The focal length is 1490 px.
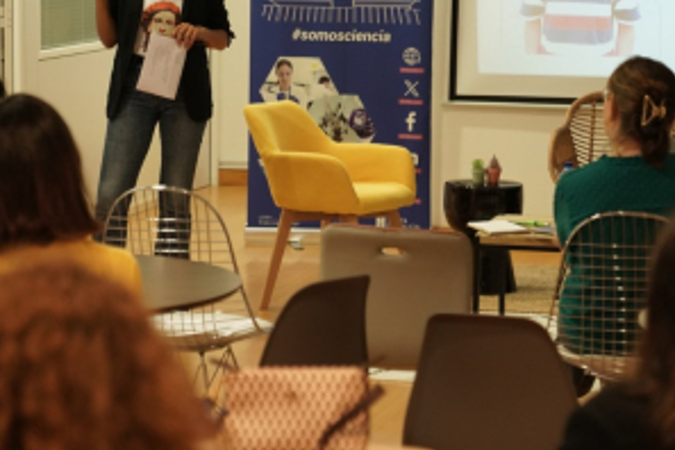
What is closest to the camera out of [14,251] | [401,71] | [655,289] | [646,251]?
[655,289]

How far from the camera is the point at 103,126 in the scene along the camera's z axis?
9.54m

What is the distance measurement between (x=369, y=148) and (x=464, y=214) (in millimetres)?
1165

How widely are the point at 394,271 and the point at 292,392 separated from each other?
1.92 metres

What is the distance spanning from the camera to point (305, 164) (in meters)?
6.99

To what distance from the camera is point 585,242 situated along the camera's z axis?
14.8ft

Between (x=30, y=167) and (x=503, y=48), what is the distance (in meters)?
5.84

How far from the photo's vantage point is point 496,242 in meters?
5.34

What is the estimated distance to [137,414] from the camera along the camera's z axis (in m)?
1.28

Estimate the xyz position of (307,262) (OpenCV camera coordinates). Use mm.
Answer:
(-163, 206, 8202)

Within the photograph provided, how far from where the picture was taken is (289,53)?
26.9ft

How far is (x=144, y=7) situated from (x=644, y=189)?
2674mm

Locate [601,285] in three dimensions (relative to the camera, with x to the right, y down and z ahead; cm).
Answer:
(79, 18, 445)

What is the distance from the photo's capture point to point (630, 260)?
4.45m

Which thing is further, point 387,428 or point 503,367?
point 387,428

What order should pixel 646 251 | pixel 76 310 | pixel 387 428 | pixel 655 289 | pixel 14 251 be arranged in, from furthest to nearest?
pixel 387 428 > pixel 646 251 > pixel 14 251 > pixel 655 289 > pixel 76 310

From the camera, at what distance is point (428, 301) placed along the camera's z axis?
14.5 ft

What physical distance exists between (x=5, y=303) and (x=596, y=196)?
3.43 metres

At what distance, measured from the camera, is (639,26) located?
8.35 meters

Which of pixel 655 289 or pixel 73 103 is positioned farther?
pixel 73 103

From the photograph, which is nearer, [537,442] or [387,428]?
[537,442]

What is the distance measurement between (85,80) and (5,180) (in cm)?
654

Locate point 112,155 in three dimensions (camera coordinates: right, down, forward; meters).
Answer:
(-0.97, -0.30, 6.44)
